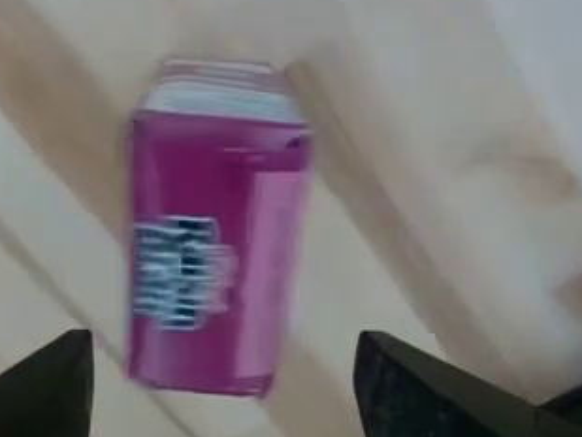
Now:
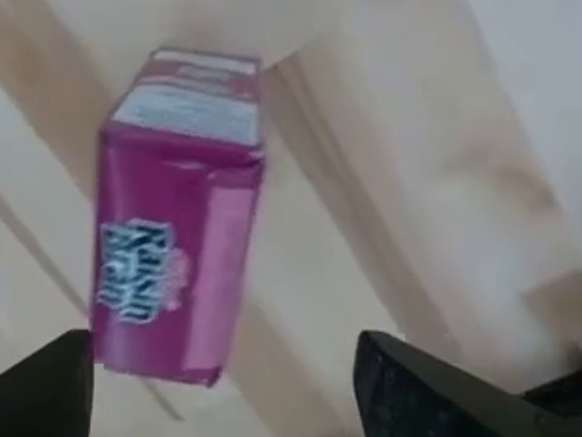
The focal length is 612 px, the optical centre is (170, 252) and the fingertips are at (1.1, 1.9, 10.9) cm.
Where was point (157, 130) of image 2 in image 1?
[194, 116]
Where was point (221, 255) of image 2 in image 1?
[270, 249]
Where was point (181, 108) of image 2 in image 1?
[212, 97]
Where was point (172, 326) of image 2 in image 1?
[219, 332]
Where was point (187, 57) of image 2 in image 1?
[198, 62]
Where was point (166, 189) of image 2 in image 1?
[207, 179]
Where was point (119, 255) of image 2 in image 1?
[159, 256]
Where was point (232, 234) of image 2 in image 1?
[281, 225]
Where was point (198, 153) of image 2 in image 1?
[241, 136]
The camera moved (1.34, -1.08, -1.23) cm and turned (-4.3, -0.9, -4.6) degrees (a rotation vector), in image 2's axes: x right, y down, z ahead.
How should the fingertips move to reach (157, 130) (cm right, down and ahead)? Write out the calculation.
In image 1: (194, 116)
Lens distortion: small
With the camera's turn undone = (194, 116) rotated by (4.3, 0.9, 4.6) degrees = (217, 70)
Parallax in x = 217 - 157 = 60 px
Pixels from centre = 217 - 170 = 47 px
Depth = (focal length * move right - pixels from centre * move ahead) / parallax = (612 * 1.34 - 47 * (-1.23)) / 60 = (820.08 - (-57.81)) / 60 = 877.89 / 60 = 14.6 cm
Right of the camera = (x - centre x) * depth / focal length = (157 - 170) * 14.6 / 612 = -0.3 cm
Down from the camera = (y - centre y) * depth / focal length = (130 - 252) * 14.6 / 612 = -2.9 cm
From the fingertips = (right, down, depth) - fingertips = (-0.3, -2.9, 14.6) - (1.1, 1.9, 10.9) = (-1.4, -4.8, 3.7) cm
Between the fingers? no
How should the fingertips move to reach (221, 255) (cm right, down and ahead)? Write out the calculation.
In image 1: (270, 249)
Lens distortion: small
With the camera's turn undone = (270, 249) rotated by (4.3, 0.9, 4.6) degrees = (282, 211)
Parallax in x = 282 - 221 = 61 px
Pixels from centre = 282 - 170 = 112 px
Depth = (focal length * move right - pixels from centre * move ahead) / parallax = (612 * 1.34 - 112 * (-1.23)) / 61 = (820.08 - (-137.76)) / 61 = 957.84 / 61 = 15.7 cm
Right of the camera = (x - centre x) * depth / focal length = (221 - 170) * 15.7 / 612 = 1.3 cm
Down from the camera = (y - centre y) * depth / focal length = (255 - 252) * 15.7 / 612 = 0.1 cm
From the fingertips = (right, down, depth) - fingertips = (1.3, 0.1, 15.7) - (1.1, 1.9, 10.9) = (0.2, -1.8, 4.8) cm
Between the fingers? no
